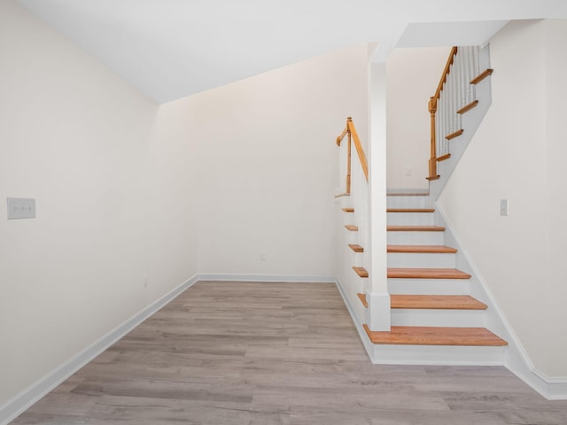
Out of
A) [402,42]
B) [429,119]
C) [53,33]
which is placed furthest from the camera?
[429,119]

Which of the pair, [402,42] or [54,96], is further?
[402,42]

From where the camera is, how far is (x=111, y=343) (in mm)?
2344

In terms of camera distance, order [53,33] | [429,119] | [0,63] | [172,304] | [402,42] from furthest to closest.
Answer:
1. [429,119]
2. [172,304]
3. [402,42]
4. [53,33]
5. [0,63]

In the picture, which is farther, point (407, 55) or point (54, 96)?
point (407, 55)

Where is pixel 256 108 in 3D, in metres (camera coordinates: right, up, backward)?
(-0.40, 1.56, -4.39)

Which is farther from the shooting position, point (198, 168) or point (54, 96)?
point (198, 168)

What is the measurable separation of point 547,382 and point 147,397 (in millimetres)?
2302

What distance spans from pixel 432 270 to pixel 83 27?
3121mm

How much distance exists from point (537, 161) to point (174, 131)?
3426mm

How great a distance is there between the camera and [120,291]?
2508 millimetres

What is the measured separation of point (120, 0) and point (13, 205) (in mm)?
1191

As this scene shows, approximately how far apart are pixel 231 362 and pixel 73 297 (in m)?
1.16

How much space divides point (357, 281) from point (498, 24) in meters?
2.20

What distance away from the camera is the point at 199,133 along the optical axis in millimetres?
4414

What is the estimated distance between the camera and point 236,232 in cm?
441

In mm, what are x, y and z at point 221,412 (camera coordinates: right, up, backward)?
(-332, -1078, -1586)

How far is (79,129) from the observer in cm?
201

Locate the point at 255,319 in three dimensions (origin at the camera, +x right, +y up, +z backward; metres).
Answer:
(-0.27, -1.05, -2.88)

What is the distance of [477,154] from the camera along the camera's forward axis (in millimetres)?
2395

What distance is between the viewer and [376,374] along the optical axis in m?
1.93

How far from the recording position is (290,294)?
12.1 feet

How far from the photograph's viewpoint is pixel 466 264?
2508 millimetres
